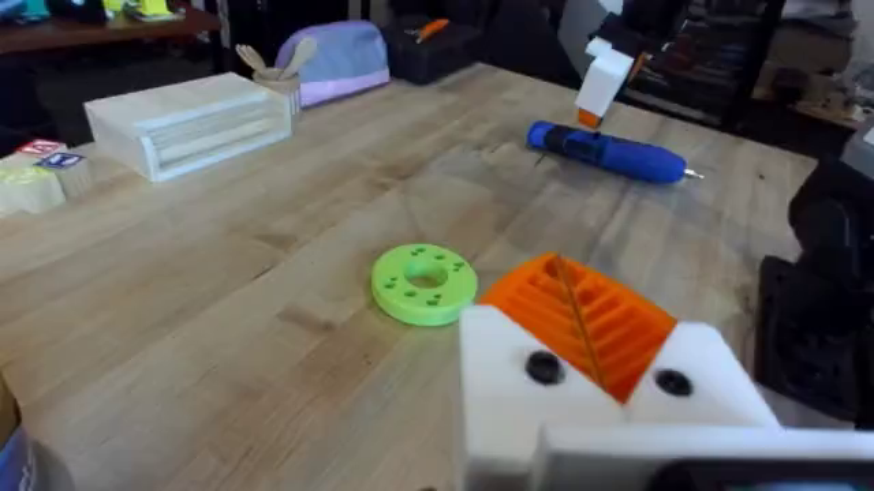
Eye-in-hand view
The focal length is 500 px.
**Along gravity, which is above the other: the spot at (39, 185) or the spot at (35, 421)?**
The spot at (39, 185).

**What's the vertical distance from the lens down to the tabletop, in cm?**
28.7 cm.

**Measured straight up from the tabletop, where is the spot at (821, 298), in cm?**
5.3 cm.

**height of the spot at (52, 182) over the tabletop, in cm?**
2.2 cm.

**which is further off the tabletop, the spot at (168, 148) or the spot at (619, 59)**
The spot at (619, 59).

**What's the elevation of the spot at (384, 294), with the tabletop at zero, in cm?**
1.9 cm.

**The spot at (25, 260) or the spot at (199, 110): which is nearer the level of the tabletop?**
The spot at (25, 260).

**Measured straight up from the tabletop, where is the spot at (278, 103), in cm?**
4.5 cm.

